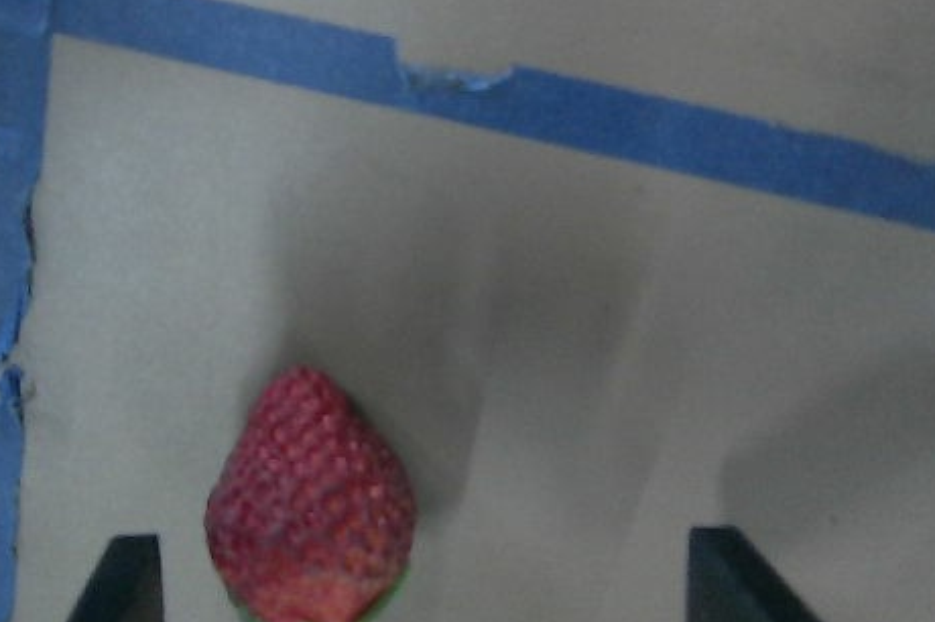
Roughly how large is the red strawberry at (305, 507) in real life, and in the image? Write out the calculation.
Actual size ≈ 3.0 cm
Opposite edges: (224, 579), (383, 440)
Size in the image = √((383 − 224)² + (579 − 440)²) = 211 px
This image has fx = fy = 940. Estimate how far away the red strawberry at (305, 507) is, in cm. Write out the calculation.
Depth = focal length × actual size / size in the image = 940 × 3.0 / 211 = 13.4 cm
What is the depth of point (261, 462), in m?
0.137
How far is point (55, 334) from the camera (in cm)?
15.6
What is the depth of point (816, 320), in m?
0.136
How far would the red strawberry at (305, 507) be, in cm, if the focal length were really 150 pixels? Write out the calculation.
Depth = focal length × actual size / size in the image = 150 × 3.0 / 211 = 2.1 cm
